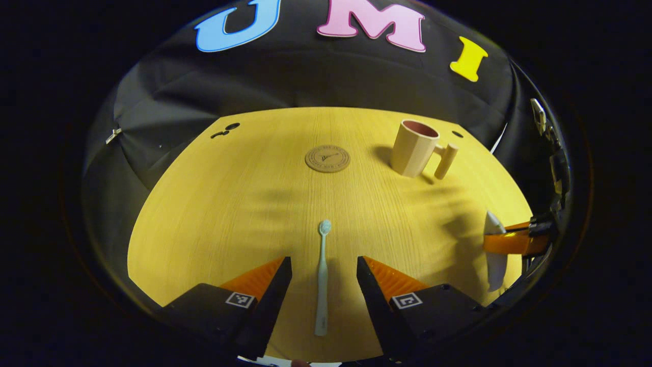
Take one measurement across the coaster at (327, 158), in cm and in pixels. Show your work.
Physical size ≈ 9.5 cm
Edge pixels: (304, 158), (350, 158)
Size in the image = 350 - 304 = 46 px
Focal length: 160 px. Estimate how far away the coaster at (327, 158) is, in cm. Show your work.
Distance from the camera = focal length · physical size / size in the image = 160 · 9.5 / 46 = 33.0 cm
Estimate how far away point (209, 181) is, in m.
0.278
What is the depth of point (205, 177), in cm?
28.7
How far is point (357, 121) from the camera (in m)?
0.471
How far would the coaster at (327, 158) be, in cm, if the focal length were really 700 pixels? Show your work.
Distance from the camera = focal length · physical size / size in the image = 700 · 9.5 / 46 = 144.6 cm
